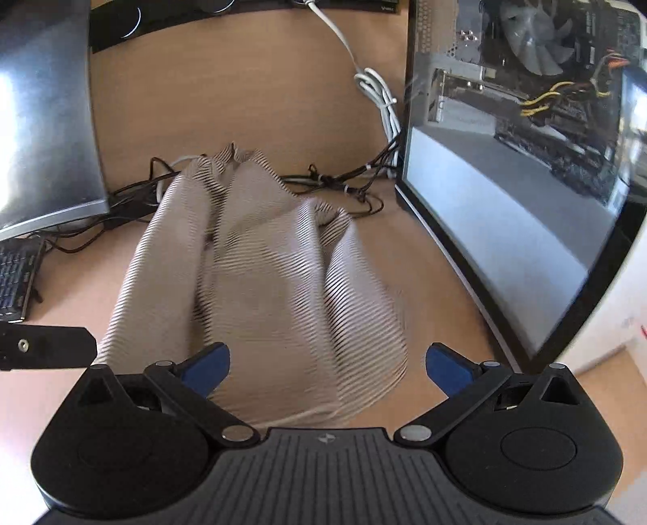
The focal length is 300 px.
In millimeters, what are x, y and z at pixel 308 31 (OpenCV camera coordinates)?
(-26, -394, 366)

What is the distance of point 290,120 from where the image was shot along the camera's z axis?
0.461 metres

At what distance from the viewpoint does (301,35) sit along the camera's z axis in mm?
369

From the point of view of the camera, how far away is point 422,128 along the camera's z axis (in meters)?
0.302

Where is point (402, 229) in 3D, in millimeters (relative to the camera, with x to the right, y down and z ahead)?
(98, -60, 369)

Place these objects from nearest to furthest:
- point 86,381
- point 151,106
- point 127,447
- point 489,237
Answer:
point 127,447 < point 86,381 < point 489,237 < point 151,106

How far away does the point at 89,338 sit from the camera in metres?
0.108

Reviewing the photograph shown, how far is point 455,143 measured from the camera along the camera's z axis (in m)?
0.243

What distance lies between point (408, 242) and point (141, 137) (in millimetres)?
465

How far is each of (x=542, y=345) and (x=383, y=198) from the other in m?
0.332

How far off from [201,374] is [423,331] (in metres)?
0.193

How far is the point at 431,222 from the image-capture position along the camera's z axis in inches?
12.13

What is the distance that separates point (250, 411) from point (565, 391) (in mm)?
173

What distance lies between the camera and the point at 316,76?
420mm

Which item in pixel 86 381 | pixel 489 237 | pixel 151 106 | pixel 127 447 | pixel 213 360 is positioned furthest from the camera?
pixel 151 106

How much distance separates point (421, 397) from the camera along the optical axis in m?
0.196

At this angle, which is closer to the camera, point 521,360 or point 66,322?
point 521,360

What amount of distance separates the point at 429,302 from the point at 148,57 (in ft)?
1.781

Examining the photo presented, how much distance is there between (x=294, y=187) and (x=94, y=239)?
13.29 inches

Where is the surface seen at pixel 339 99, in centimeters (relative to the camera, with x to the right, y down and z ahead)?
(2.4, -30.4, 45.2)

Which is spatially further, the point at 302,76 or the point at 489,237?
the point at 302,76

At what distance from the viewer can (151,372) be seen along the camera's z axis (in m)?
0.078
